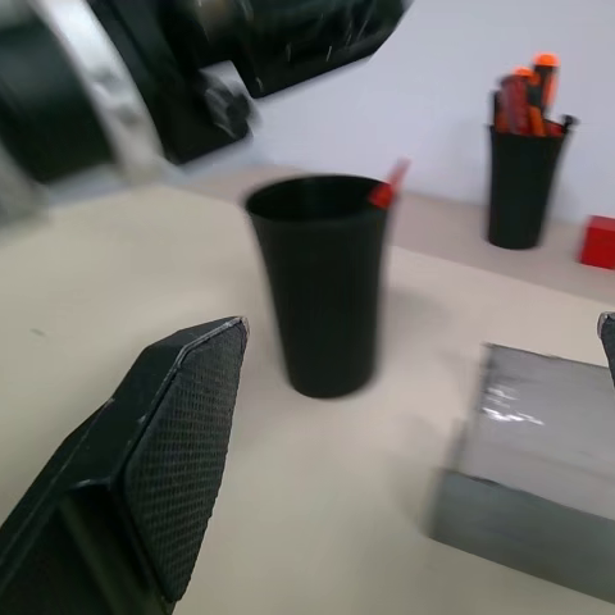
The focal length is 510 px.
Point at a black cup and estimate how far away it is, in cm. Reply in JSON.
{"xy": [320, 332], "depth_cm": 27.0}
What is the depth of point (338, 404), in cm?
29.5
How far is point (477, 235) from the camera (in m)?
0.547
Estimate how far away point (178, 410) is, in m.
0.069
